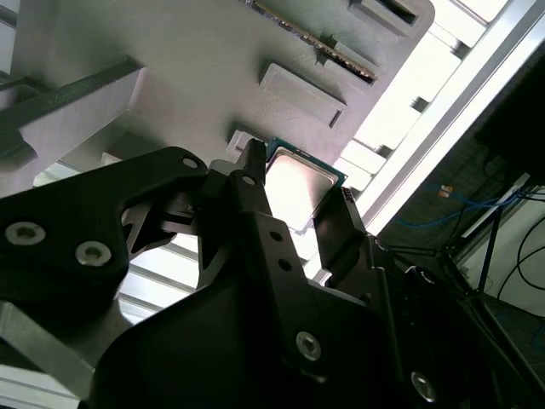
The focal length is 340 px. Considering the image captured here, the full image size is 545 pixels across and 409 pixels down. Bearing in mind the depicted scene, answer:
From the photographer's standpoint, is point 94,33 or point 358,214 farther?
point 94,33

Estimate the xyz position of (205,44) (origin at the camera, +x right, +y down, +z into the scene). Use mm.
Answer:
(-41, -97, 207)

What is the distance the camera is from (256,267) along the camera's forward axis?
0.078m

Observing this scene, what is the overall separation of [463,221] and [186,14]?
1.389 m

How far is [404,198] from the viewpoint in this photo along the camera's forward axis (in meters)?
0.271

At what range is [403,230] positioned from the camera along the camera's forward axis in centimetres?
136.4

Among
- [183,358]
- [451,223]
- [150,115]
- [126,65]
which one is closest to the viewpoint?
[183,358]

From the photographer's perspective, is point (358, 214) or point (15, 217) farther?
point (358, 214)

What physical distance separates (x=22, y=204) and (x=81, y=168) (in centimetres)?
20.5

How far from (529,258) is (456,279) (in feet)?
1.175

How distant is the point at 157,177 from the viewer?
9.6cm

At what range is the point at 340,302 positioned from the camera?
8.5cm

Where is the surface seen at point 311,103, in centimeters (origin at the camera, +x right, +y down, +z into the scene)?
(2.5, -6.4, 21.7)

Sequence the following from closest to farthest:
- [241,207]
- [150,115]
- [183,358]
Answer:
1. [183,358]
2. [241,207]
3. [150,115]

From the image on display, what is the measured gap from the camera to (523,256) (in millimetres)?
1242

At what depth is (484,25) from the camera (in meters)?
0.209

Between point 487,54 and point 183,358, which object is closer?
point 183,358

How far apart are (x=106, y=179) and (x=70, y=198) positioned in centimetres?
1.2

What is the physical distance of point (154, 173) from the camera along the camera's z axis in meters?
0.097

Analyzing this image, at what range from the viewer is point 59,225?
0.068 meters

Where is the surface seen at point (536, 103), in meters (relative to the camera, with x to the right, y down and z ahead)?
(0.861, -0.322, 1.082)

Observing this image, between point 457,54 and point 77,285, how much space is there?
9.78 inches

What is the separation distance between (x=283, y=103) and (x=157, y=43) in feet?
0.283
